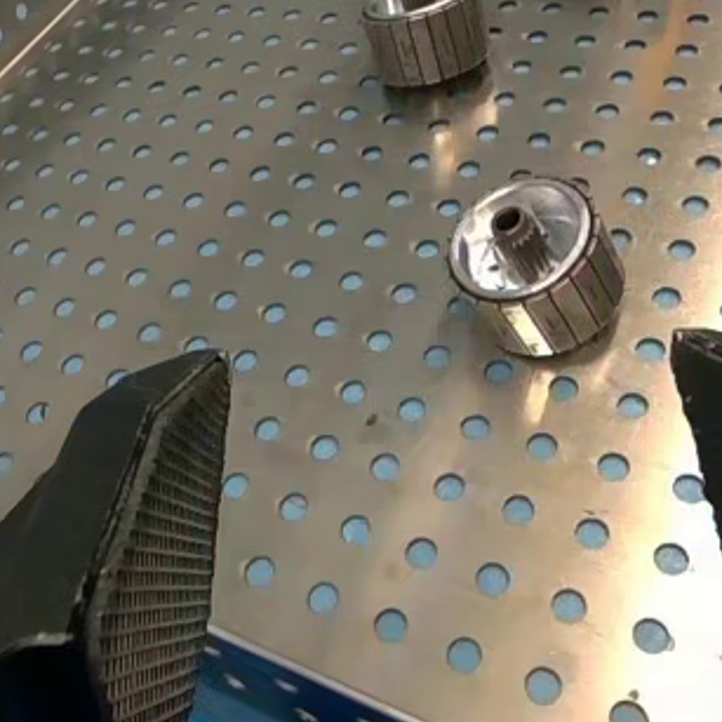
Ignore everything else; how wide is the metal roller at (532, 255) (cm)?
4 cm
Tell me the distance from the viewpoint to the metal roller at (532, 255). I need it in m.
It's about 0.23 m away.
